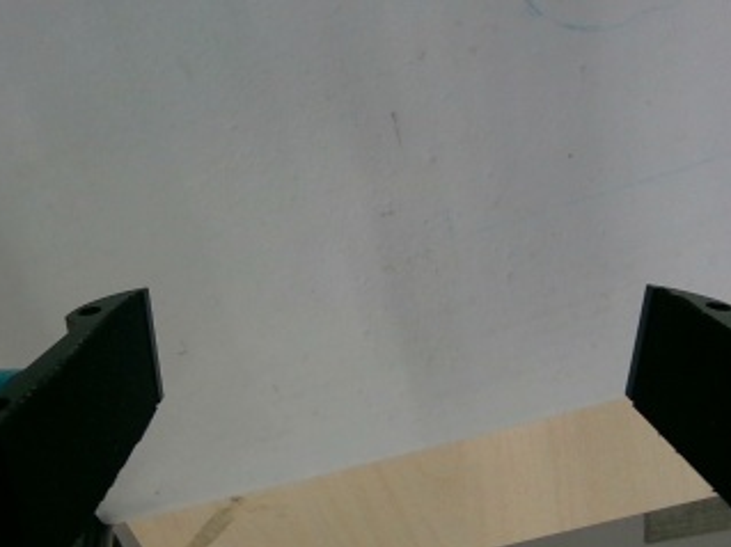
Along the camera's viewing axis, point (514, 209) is 24 centimetres out.
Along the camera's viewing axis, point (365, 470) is 32 centimetres out.
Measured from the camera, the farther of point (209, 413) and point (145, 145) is point (209, 413).
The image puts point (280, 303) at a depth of 25 centimetres.
